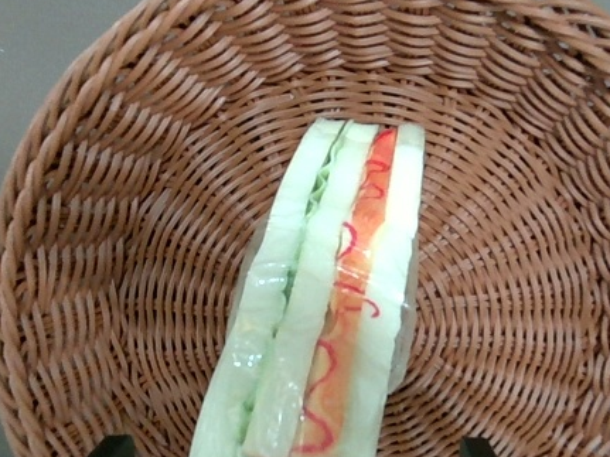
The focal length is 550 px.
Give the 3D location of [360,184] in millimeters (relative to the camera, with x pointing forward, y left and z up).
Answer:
(192, -19, 15)

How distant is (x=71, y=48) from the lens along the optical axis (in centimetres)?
26.6

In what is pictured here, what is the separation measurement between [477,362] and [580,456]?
0.199ft

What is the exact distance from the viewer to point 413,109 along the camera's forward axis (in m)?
0.241

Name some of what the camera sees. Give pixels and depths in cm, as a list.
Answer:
- sandwich (323, 323): 15.7 cm
- basket (592, 280): 23.7 cm

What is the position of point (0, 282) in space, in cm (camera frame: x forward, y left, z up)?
(21.7, 11.6, -2.1)

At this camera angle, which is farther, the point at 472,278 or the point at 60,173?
the point at 472,278

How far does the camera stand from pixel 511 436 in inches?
9.60

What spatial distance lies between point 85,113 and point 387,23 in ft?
0.390

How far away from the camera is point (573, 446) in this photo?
0.234 meters

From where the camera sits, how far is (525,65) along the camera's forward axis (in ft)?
0.690

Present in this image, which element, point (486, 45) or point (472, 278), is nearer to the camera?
point (486, 45)

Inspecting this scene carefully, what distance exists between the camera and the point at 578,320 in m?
0.238

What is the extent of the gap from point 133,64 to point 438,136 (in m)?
0.126

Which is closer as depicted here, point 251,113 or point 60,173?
point 60,173

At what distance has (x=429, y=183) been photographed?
242 mm

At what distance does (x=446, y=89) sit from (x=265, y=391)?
0.157m

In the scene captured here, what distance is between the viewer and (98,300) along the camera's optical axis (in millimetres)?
252
